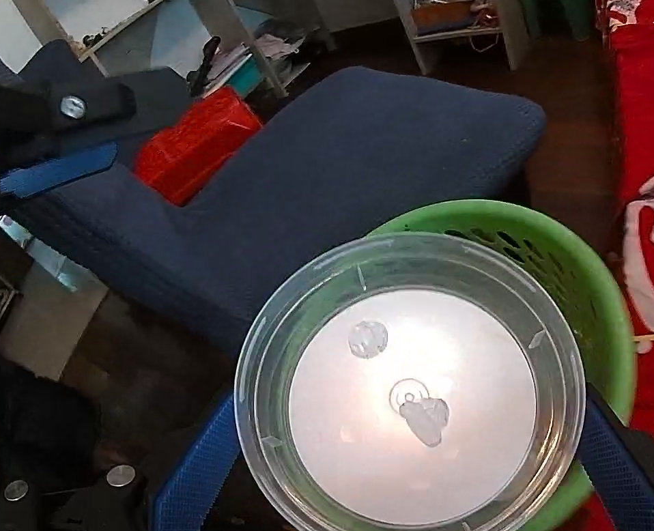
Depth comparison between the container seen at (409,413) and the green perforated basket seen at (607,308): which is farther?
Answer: green perforated basket
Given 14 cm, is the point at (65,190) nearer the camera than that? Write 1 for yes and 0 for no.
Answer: 0
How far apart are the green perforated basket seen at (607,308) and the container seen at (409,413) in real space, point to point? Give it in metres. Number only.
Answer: 0.179
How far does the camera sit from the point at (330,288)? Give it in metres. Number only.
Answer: 0.126
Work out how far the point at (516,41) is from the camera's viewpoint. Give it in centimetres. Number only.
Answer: 118.5
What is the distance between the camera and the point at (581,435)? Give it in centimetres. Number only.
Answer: 8.9
